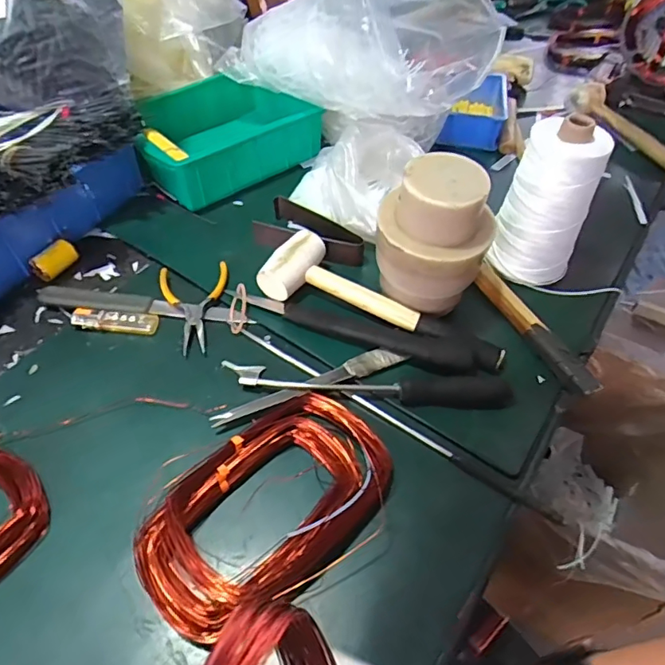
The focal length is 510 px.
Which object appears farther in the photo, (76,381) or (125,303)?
(125,303)

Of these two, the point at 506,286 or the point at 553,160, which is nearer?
the point at 553,160

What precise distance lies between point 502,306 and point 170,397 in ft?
1.165

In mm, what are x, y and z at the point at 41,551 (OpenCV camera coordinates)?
(-226, 170, 403)

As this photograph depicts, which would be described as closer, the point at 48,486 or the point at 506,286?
the point at 48,486

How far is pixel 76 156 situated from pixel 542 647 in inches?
45.20

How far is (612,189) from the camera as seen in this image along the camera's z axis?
74.4 centimetres

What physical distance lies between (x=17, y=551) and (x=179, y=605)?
0.470 feet

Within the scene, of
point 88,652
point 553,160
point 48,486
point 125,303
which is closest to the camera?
point 88,652

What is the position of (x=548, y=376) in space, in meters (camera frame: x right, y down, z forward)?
(0.213, 0.043, 0.506)

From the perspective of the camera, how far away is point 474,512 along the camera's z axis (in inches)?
16.33

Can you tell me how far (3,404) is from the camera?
48.3 cm

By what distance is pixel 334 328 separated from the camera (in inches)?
20.91

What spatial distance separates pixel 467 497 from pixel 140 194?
0.553 m

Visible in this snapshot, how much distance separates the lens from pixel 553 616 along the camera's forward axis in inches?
39.42

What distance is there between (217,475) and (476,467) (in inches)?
8.63

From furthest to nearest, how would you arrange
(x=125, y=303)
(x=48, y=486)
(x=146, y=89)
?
(x=146, y=89), (x=125, y=303), (x=48, y=486)

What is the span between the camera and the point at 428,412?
1.566ft

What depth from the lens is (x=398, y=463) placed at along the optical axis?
1.451ft

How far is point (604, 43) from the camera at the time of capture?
107.9 centimetres

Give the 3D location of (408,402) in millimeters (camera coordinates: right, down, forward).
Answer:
(71, 66, 481)

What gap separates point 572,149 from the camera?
0.486 m

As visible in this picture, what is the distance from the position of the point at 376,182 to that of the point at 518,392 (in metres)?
0.338
